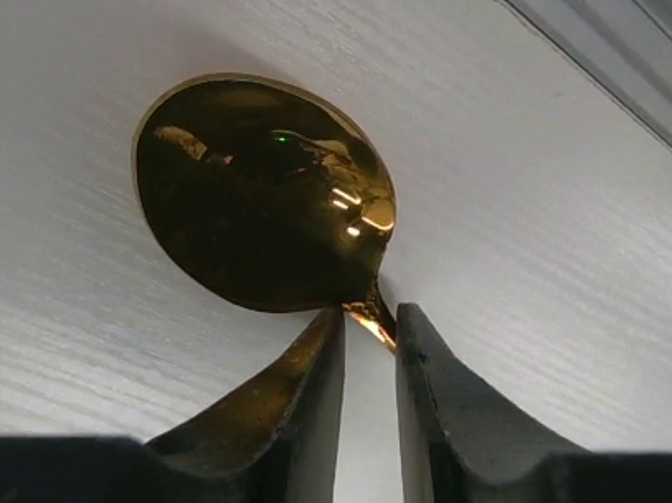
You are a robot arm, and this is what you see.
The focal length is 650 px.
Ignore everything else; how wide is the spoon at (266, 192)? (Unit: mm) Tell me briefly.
About 53 mm.
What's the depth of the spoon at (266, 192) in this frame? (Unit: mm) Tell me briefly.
The depth is 125 mm.
